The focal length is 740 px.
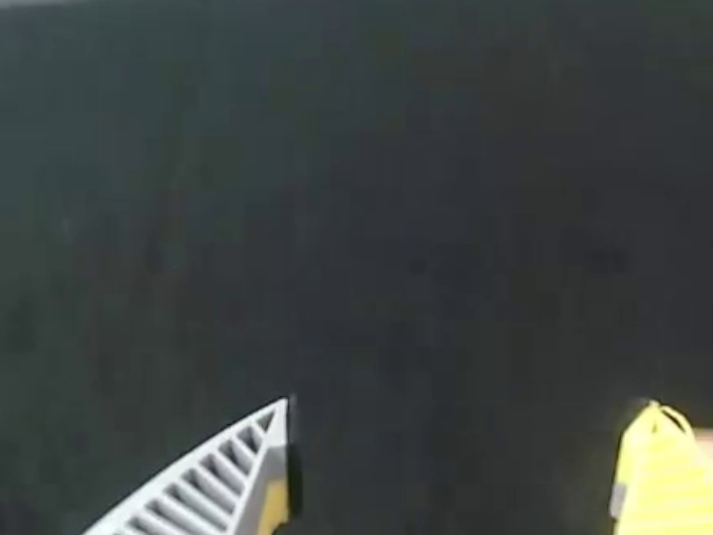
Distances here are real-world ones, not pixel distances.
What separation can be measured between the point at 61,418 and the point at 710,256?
0.754 feet

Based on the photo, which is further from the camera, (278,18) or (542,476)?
(278,18)

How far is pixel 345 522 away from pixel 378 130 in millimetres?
172

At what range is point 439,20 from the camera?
37.1cm

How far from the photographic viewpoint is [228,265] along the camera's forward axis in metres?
0.279

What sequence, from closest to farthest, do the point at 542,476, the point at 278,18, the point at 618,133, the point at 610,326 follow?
1. the point at 542,476
2. the point at 610,326
3. the point at 618,133
4. the point at 278,18

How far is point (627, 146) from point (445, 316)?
113mm

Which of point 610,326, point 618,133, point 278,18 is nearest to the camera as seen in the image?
point 610,326

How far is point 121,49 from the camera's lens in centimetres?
37.3

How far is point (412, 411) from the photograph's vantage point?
0.236m

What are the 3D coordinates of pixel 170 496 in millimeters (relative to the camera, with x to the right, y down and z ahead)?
(-26, 32, 102)

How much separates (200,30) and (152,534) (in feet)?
1.080

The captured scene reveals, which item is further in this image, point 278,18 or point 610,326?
point 278,18

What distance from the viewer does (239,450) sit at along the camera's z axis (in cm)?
11.3

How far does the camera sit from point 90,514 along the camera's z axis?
0.720 feet

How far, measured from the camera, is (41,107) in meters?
0.350

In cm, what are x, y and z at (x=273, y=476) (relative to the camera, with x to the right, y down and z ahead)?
(-1.3, 3.2, 11.3)

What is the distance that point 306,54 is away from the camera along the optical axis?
36.0 centimetres

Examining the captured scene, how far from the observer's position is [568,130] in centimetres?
31.4

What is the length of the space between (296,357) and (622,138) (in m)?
0.163

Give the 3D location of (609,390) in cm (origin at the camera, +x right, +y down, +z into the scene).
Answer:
(8.0, 3.9, 23.7)

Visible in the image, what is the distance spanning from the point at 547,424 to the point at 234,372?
0.102 m

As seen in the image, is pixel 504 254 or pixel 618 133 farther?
pixel 618 133
